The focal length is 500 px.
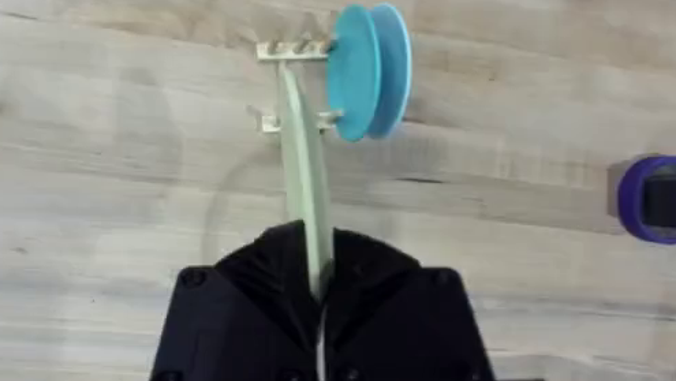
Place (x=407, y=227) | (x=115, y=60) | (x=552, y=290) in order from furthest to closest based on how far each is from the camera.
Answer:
(x=552, y=290) > (x=407, y=227) > (x=115, y=60)

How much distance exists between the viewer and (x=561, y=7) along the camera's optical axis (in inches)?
21.63

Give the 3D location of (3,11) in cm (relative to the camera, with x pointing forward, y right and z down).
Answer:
(43.5, -29.9, -16.0)

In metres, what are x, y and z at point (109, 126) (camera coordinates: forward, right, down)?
(0.455, -0.212, -0.060)

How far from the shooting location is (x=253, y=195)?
0.48 m

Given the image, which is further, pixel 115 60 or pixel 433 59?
pixel 433 59

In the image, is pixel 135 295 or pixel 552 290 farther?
pixel 552 290

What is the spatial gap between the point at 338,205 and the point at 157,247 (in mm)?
179

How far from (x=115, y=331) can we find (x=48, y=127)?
0.652 feet

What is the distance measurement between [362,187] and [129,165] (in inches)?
8.90

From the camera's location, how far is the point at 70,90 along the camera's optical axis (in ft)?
1.47

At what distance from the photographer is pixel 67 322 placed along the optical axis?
1.479ft

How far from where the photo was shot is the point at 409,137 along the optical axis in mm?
516

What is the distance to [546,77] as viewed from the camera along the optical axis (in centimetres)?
54.7

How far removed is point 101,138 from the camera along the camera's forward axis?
45.4 centimetres

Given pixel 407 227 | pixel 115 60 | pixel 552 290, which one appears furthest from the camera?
pixel 552 290

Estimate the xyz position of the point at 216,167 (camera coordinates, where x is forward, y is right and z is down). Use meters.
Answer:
(0.477, -0.117, -0.022)

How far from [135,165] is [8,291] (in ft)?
0.53

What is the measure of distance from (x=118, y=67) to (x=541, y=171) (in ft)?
1.45

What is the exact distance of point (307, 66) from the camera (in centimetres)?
49.2

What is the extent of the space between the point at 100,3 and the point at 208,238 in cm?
23.8

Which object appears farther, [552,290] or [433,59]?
[552,290]

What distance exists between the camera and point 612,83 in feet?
1.85
